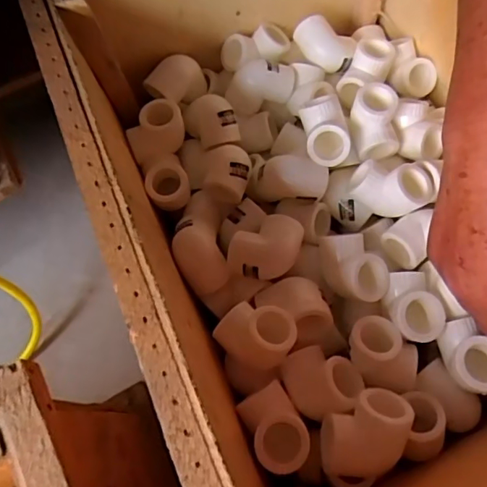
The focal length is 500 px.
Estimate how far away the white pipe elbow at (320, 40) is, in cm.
46.6
